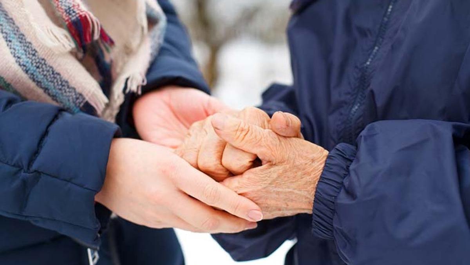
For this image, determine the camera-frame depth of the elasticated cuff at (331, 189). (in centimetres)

The camera is 82.5 centimetres from the elasticated cuff at (331, 189).

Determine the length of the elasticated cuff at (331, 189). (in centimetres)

Maybe 10.0 centimetres.

